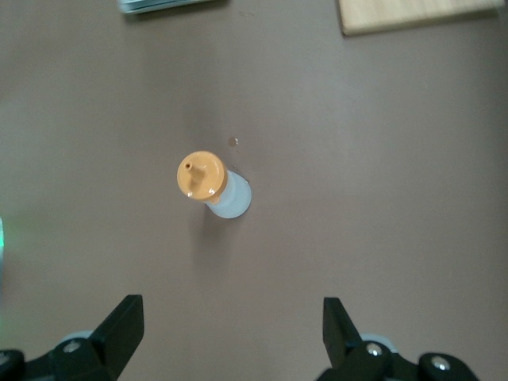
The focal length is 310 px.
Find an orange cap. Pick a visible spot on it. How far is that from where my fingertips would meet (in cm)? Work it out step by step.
Where the fingertips would meet: pixel (235, 303), depth ≈ 16.4 cm
Orange cap: pixel (202, 175), depth ≈ 32.2 cm
Forward = object depth − fingertip depth = 32.2 − 16.4 = 15.8 cm
Right of the fingertips ≈ -4.6 cm
Down from the fingertips ≈ -7.7 cm
Distance = √(forward² + right² + down²) = √(15.8² + (-4.6)² + (-7.7)²) = 18.2 cm
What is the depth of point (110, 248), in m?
0.498
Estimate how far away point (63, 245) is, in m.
0.510
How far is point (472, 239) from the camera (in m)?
0.433
